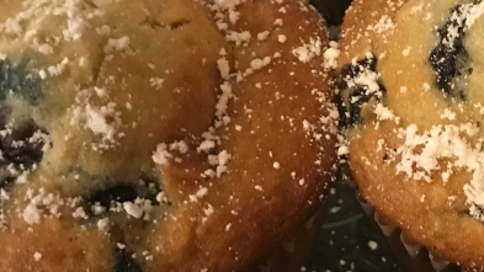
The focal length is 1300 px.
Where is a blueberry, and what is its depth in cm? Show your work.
Pixel: (452, 51)
Endpoints: (447, 94), (457, 4)
Apparent size = √((457 - 447)² + (94 - 4)²) = 91 px
Real size ≈ 1.5 cm
Depth = focal length · real size / apparent size = 1300 · 1.5 / 91 = 21.4 cm
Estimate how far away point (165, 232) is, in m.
0.22
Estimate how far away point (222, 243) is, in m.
0.22
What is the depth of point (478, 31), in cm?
21.3
